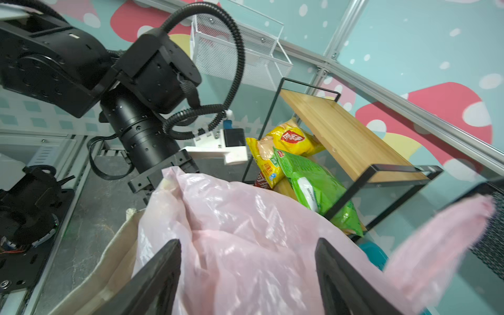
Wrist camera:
Q: how far do I still have to push forward to be even with the pink plastic bag at pixel (247, 233)
I need it in inches.
A: 1.4
